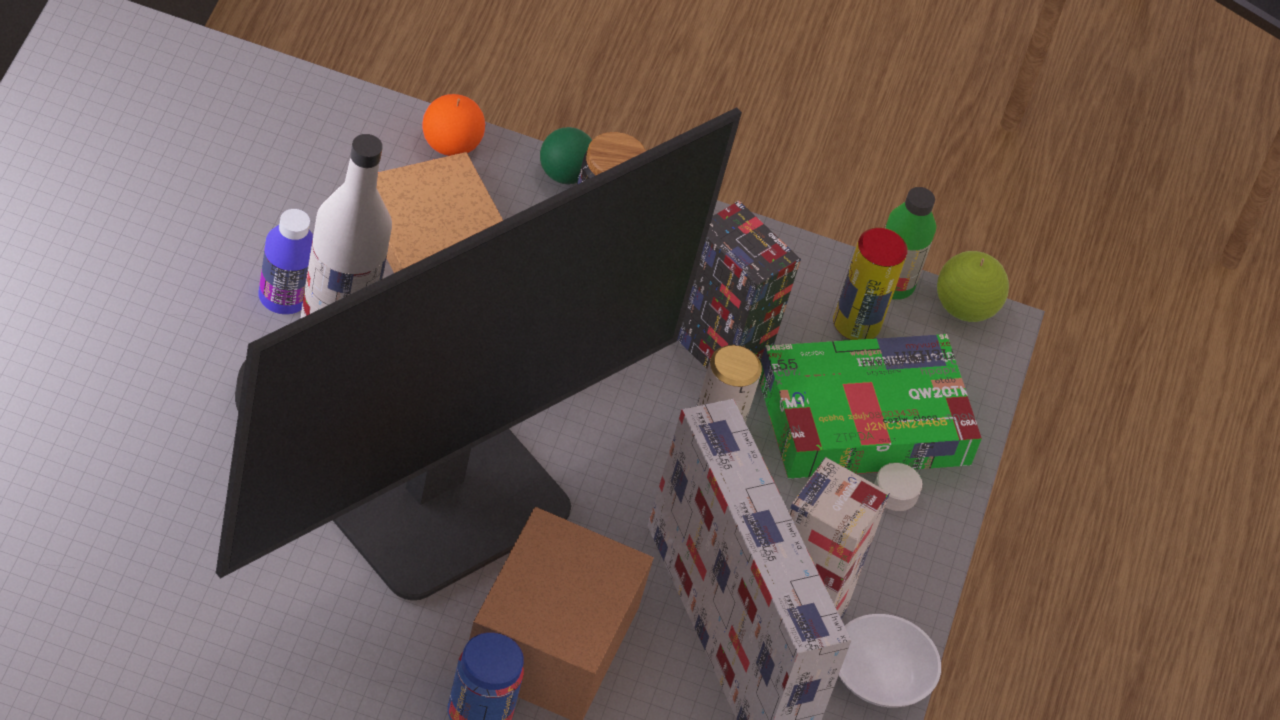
Q: Camera distance of pixel (761, 307) in m?
A: about 3.81 m
Q: For the log: distance between the can seen at (870, 284) and the box seen at (868, 404) in m?
A: about 0.13 m
Q: From where this photo was taken, how far away is pixel (632, 315) in m?
A: about 3.70 m
Q: How far away does the box seen at (868, 404) sit from the point where this was shot in m?
A: about 3.85 m
Q: Does the can seen at (870, 284) lie beyond 9 m of the camera? Write 1 for yes and 0 for no.
A: 0
Q: Is pixel (87, 400) less than 5.2 m out from the lens? Write 1 for yes and 0 for no.
A: 1
Q: Distance of pixel (384, 270) from the lens in m?
A: about 3.92 m
